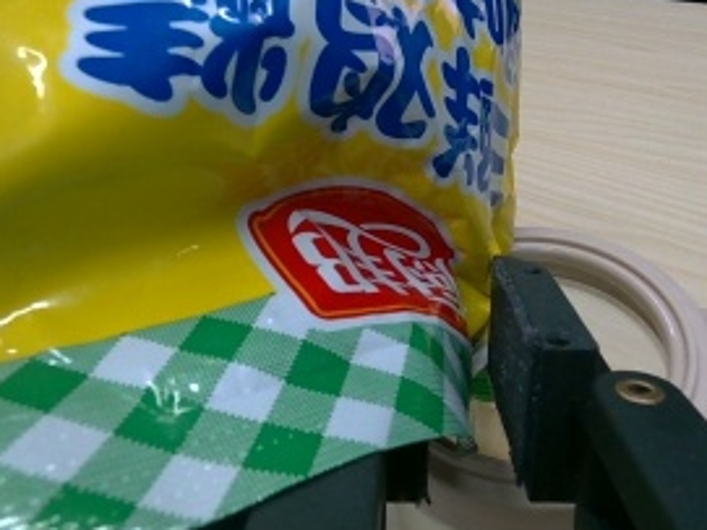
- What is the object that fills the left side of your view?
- a shiny plastic food package
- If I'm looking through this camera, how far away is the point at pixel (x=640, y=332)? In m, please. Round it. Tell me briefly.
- Maybe 0.13 metres.
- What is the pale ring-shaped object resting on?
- a light wood-grain surface
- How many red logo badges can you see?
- one
